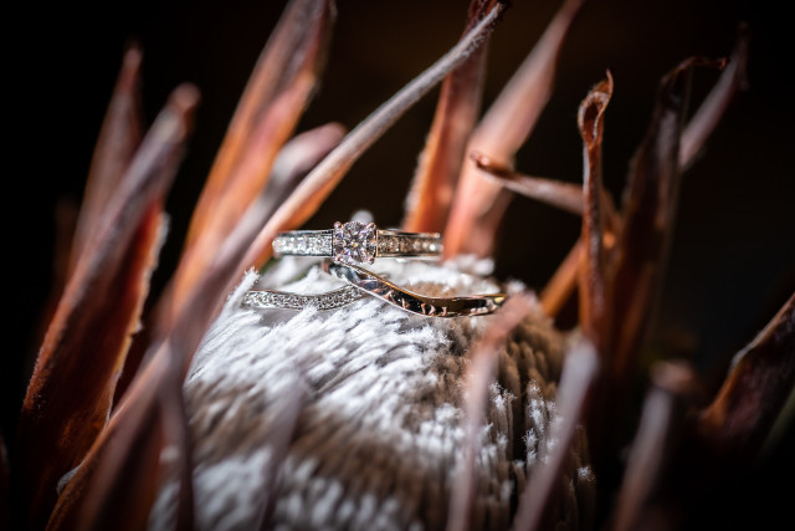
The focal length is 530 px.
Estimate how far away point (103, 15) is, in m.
0.059
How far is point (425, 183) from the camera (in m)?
0.056
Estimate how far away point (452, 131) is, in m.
0.053
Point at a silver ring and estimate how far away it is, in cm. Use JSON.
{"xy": [411, 297], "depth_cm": 4.6}
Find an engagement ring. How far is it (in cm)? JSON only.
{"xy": [357, 243], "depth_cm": 5.2}
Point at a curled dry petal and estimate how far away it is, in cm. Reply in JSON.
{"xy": [647, 219], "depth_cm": 4.7}
